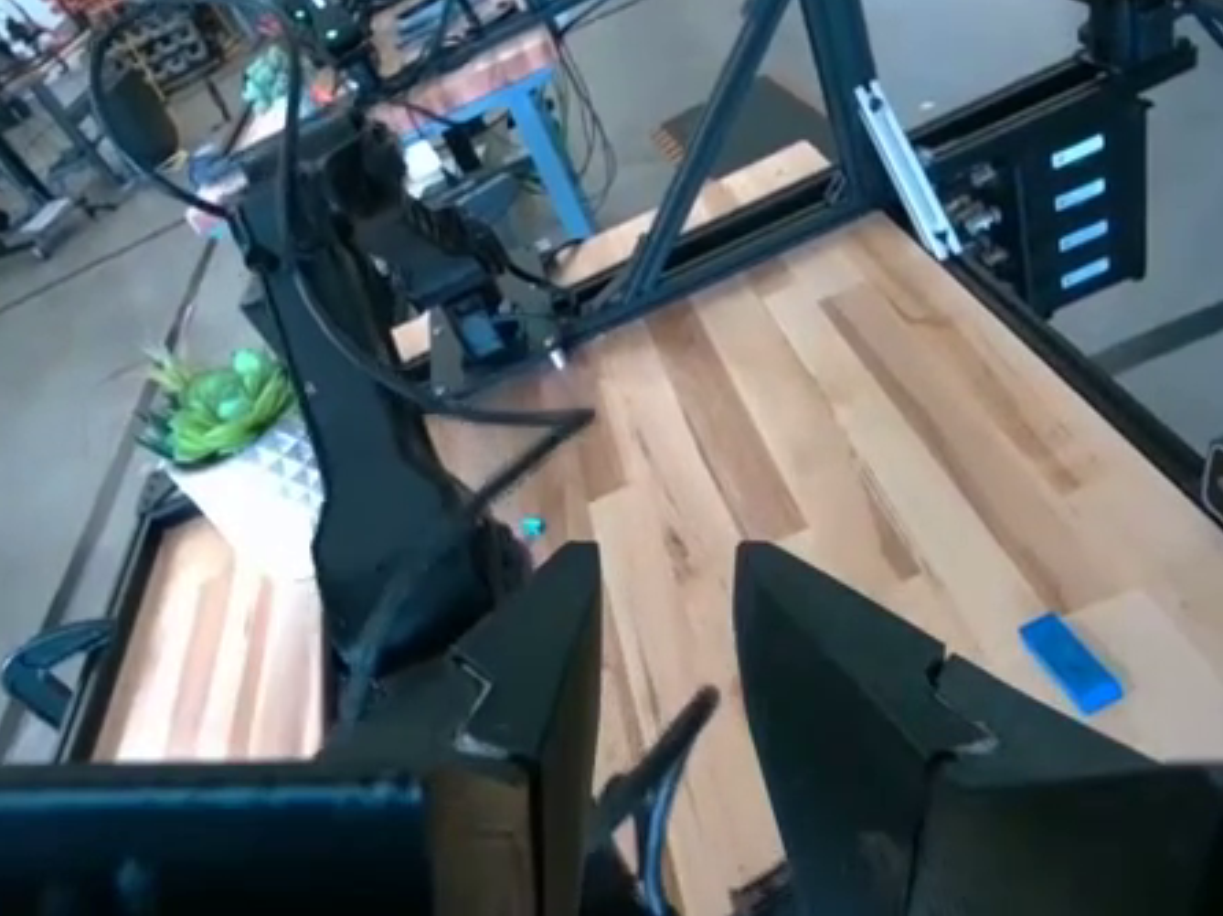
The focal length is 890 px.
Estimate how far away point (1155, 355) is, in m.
1.685
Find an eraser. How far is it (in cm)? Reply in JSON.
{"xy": [1092, 687], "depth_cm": 41.3}
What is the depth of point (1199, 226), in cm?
190.0
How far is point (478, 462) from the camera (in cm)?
73.7
